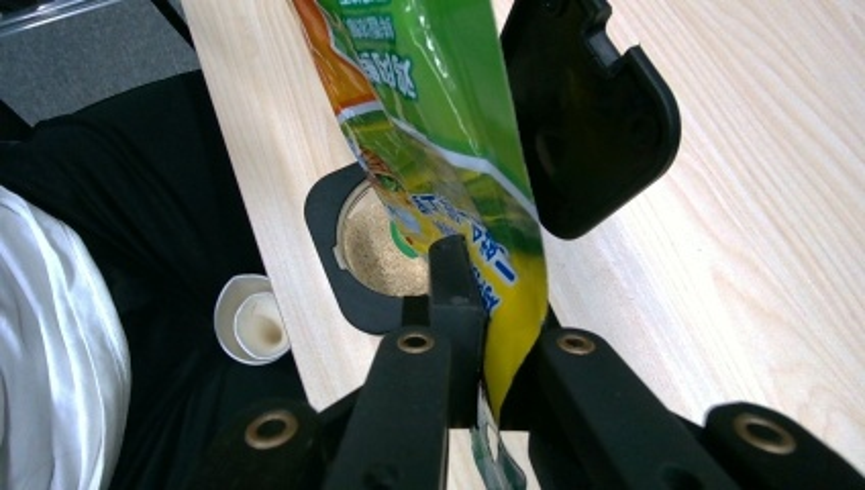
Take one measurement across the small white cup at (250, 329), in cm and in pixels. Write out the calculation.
Physical span ≈ 8.0 cm
Edges: (233, 279), (262, 364)
Span in the image = √((262 − 233)² + (364 − 279)²) = 90 px
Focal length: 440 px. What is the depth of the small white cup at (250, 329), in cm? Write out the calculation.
Depth = focal length × physical span / span in the image = 440 × 8.0 / 90 = 39.1 cm
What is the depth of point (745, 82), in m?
0.293
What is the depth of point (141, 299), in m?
0.322
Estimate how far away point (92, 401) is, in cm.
27.9
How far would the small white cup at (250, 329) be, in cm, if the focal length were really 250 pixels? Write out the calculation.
Depth = focal length × physical span / span in the image = 250 × 8.0 / 90 = 22.2 cm
